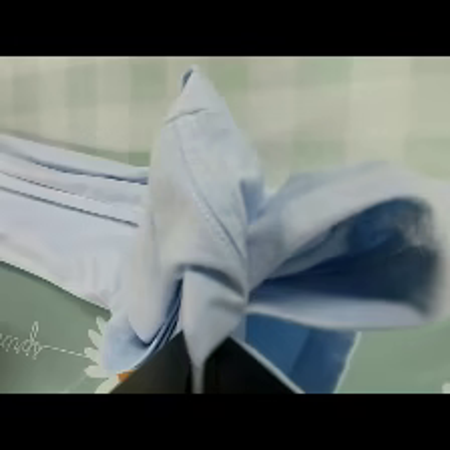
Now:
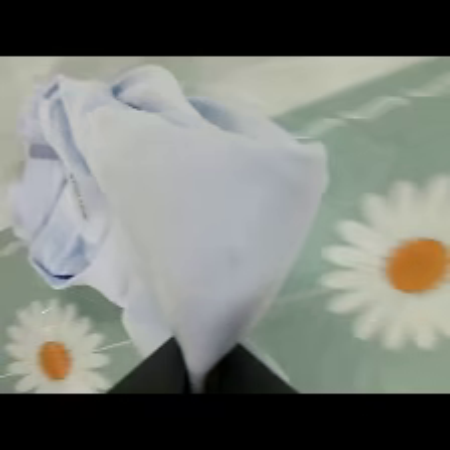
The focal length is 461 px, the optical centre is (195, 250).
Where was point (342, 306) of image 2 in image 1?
out of view
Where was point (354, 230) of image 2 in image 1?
out of view
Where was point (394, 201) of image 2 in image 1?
out of view
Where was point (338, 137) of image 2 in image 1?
out of view
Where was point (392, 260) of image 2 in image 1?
out of view
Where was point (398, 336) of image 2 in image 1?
out of view
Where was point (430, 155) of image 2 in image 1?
out of view
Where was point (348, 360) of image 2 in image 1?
out of view
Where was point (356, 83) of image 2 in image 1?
out of view
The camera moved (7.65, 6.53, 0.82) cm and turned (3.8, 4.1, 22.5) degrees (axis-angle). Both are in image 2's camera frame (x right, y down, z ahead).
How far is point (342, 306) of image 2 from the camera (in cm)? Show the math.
In image 1: out of view, so can't triangulate
Estimated depth ~ 31.9 cm
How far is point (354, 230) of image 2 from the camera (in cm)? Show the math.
In image 1: out of view, so can't triangulate
Estimated depth ~ 30.5 cm
